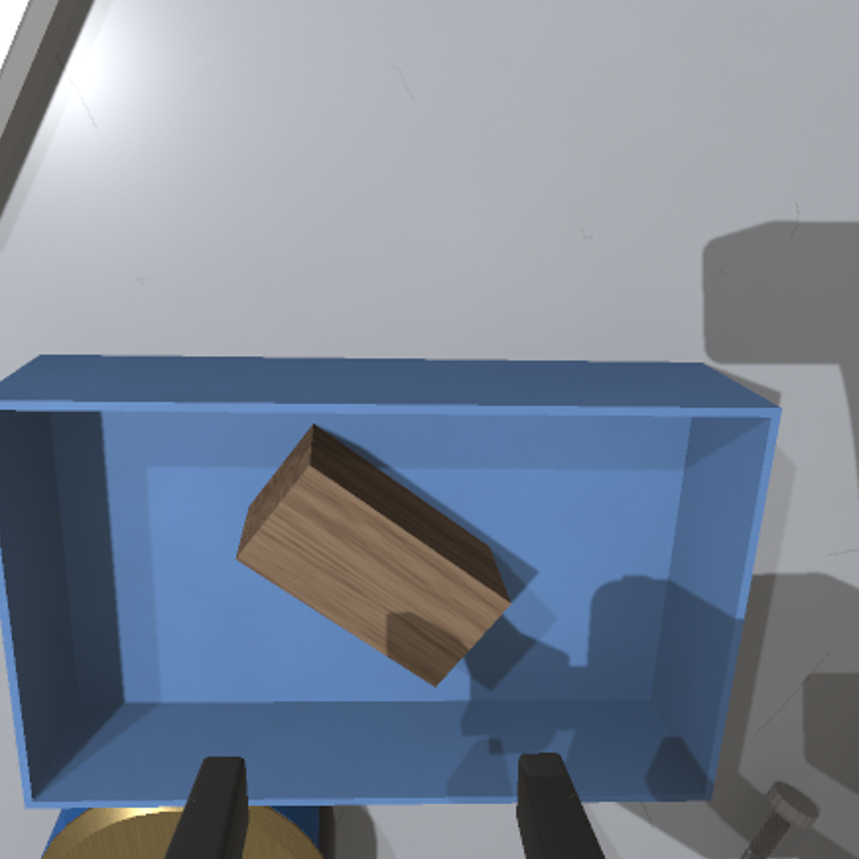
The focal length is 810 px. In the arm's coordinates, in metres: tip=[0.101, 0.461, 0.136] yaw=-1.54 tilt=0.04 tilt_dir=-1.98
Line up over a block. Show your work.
Block: pixel (373, 558)
Going straight down, the gripper lands at: (366, 562)
Error right in the image ≈ 0.001 m
Error up in the image ≈ 0.001 m
Image right, in the arm's axes = (cos(yaw), sin(yaw)) = (cos(-1.54), sin(-1.54)) = (0.031, -1.000)
Image up, in the arm's axes = (-sin(yaw), cos(yaw)) = (1.000, 0.031)
Move = error right * image right + error up * image up = 0.001 * (0.031, -1.000) + 0.001 * (1.000, 0.031) = (0.001, -0.001) m
Target = tip + move = (0.101, 0.461) + (0.001, -0.001) = (0.102, 0.460) m
Distance to move = sqrt(0.001^2 + (-0.001)^2) = 0.001 m
Lined up already (within 0.02 m)? 0.001 < 0.02, so yes
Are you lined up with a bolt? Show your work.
Bolt: pixel (775, 826)
Going straight down, the gripper lands at: (366, 562)
Error right in the image ≈ 0.128 m
Error up in the image ≈ -0.111 m
Image right, in the arm's axes = (cos(yaw), sin(yaw)) = (cos(-1.54), sin(-1.54)) = (0.031, -1.000)
Image up, in the arm's axes = (-sin(yaw), cos(yaw)) = (1.000, 0.031)
Move = error right * image right + error up * image up = 0.128 * (0.031, -1.000) + (-0.111) * (1.000, 0.031) = (-0.107, -0.131) m
Target = tip + move = (0.101, 0.461) + (-0.107, -0.131) = (-0.006, 0.330) m
Distance to move = sqrt((-0.107)^2 + (-0.131)^2) = 0.169 m
Lined up (within 0.02 m)? 0.169 >= 0.02, so no
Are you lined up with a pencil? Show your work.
Pencil: pixel (14, 91)
Going straight down, the gripper lands at: (366, 562)
Error right in the image ≈ -0.077 m
Error up in the image ≈ 0.108 m
Image right, in the arm's axes = (cos(yaw), sin(yaw)) = (cos(-1.54), sin(-1.54)) = (0.031, -1.000)
Image up, in the arm's axes = (-sin(yaw), cos(yaw)) = (1.000, 0.031)
Move = error right * image right + error up * image up = -0.077 * (0.031, -1.000) + 0.108 * (1.000, 0.031) = (0.106, 0.080) m
Target = tip + move = (0.101, 0.461) + (0.106, 0.080) = (0.207, 0.541) m
Distance to move = sqrt(0.106^2 + 0.080^2) = 0.133 m
Lined up (within 0.02 m)? 0.133 >= 0.02, so no
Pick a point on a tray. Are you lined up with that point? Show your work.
Tray: pixel (292, 690)
Going straight down, the gripper lands at: (366, 562)
Error right in the image ≈ -0.023 m
Error up in the image ≈ -0.057 m
Image right, in the arm's axes = (cos(yaw), sin(yaw)) = (cos(-1.54), sin(-1.54)) = (0.031, -1.000)
Image up, in the arm's axes = (-sin(yaw), cos(yaw)) = (1.000, 0.031)
Move = error right * image right + error up * image up = -0.023 * (0.031, -1.000) + (-0.057) * (1.000, 0.031) = (-0.058, 0.021) m
Target = tip + move = (0.101, 0.461) + (-0.058, 0.021) = (0.043, 0.482) m
Distance to move = sqrt((-0.058)^2 + 0.021^2) = 0.062 m
Lined up (within 0.02 m)? 0.062 >= 0.02, so no
